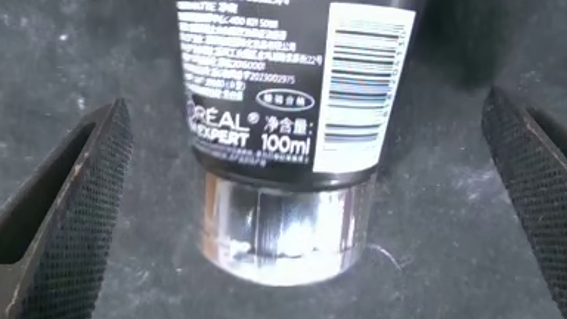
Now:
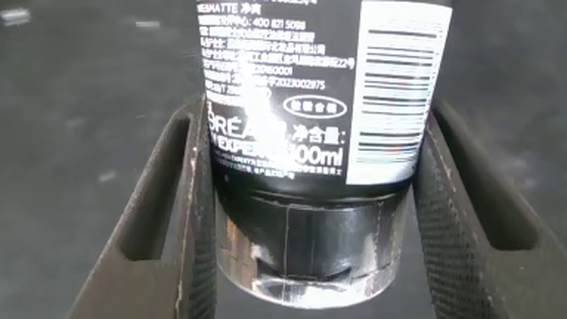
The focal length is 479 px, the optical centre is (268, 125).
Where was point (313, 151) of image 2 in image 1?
moved
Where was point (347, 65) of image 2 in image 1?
moved
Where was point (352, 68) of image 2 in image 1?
moved
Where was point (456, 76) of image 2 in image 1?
hidden
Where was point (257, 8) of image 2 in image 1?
moved
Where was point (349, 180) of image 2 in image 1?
moved
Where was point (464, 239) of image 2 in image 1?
on the gripper
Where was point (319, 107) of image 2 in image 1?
moved
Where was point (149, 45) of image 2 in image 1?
out of view
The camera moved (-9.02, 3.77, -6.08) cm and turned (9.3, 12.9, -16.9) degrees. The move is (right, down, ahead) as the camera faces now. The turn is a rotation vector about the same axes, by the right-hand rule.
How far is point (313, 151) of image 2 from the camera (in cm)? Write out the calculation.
Match in image 1: it moved, so can't triangulate
Depth by eye ≈ 8.9 cm
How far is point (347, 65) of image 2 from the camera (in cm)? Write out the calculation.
Match in image 1: it moved, so can't triangulate
Depth by eye ≈ 8.4 cm
